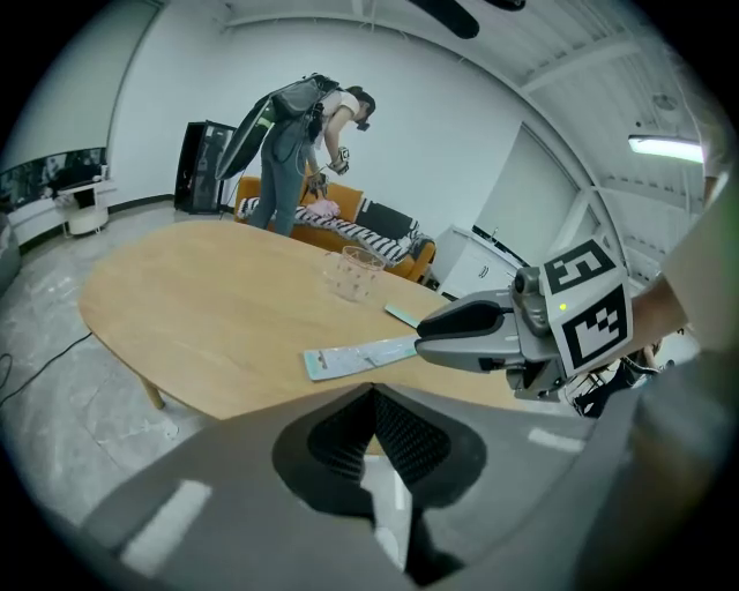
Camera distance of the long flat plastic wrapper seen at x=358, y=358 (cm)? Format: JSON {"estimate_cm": 23.1}
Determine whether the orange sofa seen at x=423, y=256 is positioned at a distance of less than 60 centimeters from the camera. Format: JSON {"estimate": false}
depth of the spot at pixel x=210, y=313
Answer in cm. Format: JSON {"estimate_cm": 18.2}
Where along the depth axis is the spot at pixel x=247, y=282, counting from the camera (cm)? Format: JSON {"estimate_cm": 26.3}
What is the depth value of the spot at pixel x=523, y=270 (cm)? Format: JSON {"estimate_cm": 12.7}
